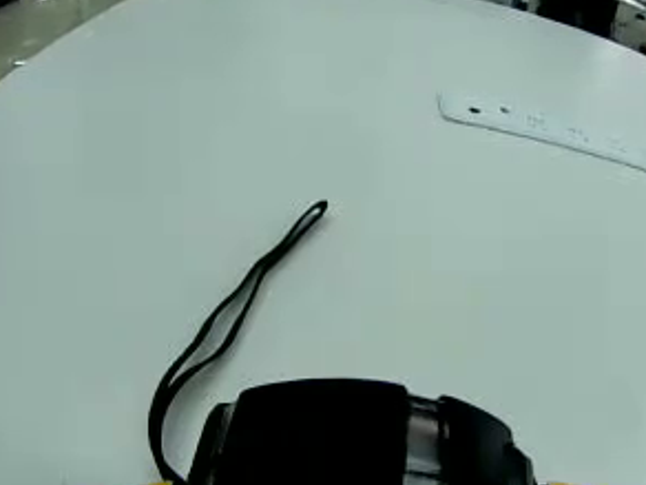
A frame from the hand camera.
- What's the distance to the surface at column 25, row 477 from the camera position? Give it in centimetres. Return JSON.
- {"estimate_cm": 13.9}
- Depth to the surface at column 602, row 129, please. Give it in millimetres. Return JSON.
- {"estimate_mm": 420}
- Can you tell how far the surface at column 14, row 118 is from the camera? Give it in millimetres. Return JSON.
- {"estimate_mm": 334}
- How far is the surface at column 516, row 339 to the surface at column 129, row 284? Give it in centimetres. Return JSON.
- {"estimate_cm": 19.0}
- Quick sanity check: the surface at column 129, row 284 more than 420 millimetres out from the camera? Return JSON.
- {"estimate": false}
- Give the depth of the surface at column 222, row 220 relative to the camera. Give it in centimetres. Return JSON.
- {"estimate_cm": 25.4}
